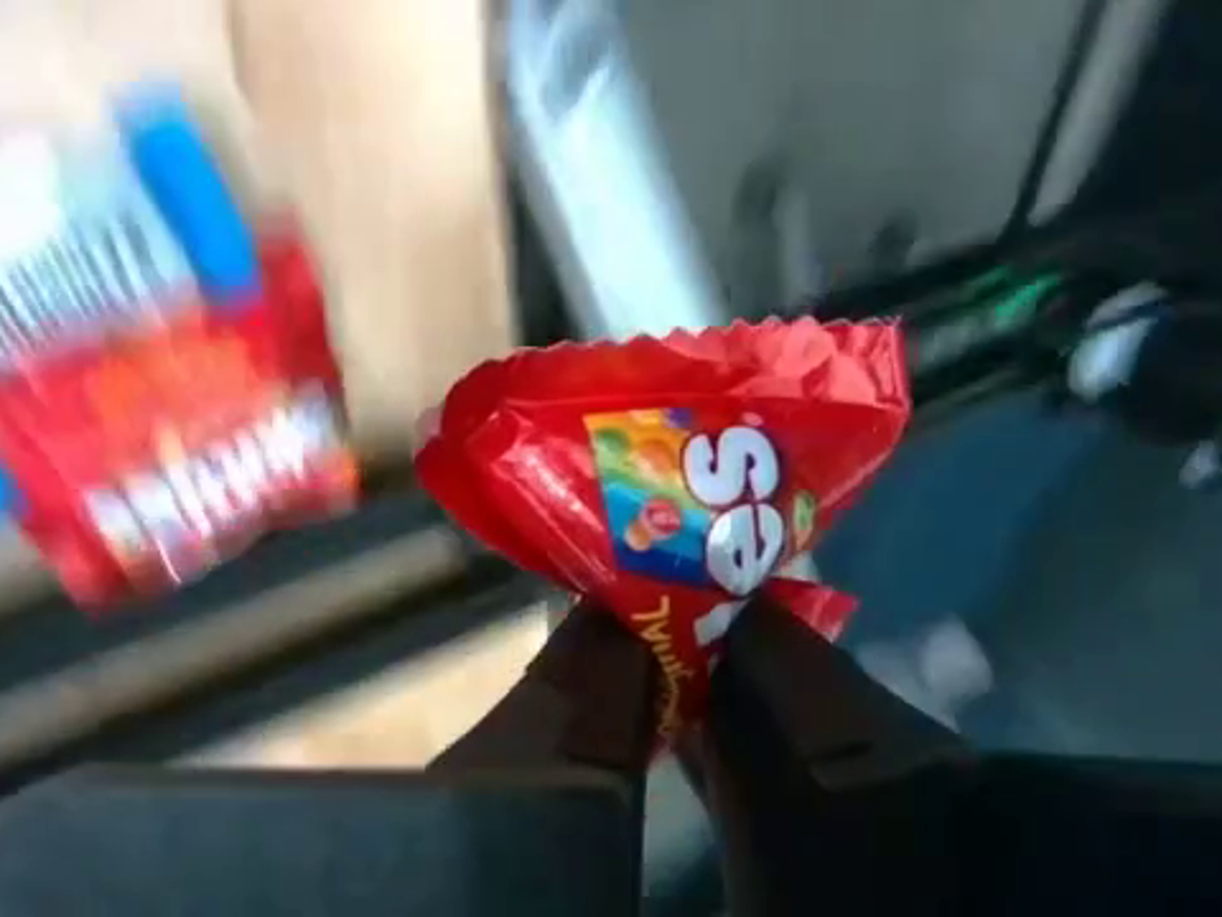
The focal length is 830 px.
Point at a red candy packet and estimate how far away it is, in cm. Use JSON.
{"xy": [653, 462], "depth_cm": 8.1}
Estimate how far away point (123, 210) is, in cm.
15.1
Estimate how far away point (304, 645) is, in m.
0.234
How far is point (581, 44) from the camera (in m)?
0.174
